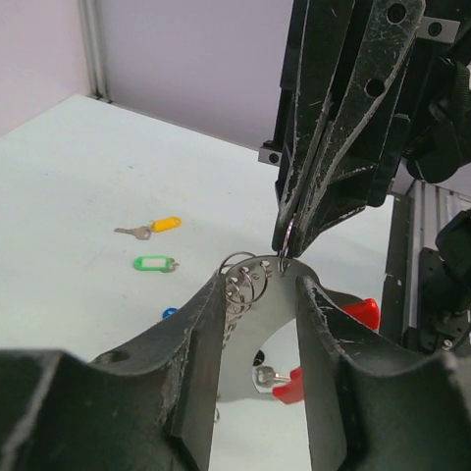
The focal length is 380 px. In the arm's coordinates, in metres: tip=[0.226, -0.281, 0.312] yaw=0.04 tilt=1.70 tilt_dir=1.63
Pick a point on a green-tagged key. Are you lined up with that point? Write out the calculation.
Green-tagged key: at (163, 264)
Going straight down, the gripper lands at: (247, 337)
Offset right in the image ≈ -0.094 m
Offset up in the image ≈ 0.263 m
Image right, in the arm's axes = (cos(yaw), sin(yaw)) = (cos(0.04), sin(0.04)) = (0.999, 0.040)
Image up, in the arm's axes = (-sin(yaw), cos(yaw)) = (-0.040, 0.999)
Move = offset right × image right + offset up × image up = -0.094 × (0.999, 0.040) + 0.263 × (-0.040, 0.999) = (-0.104, 0.259) m
Goal = tip + move = (0.226, -0.281) + (-0.104, 0.259) = (0.122, -0.022) m
Distance to move = √((-0.104)² + 0.259²) = 0.279 m
Lined up (within 0.02 m)? 0.279 ≥ 0.02, so no
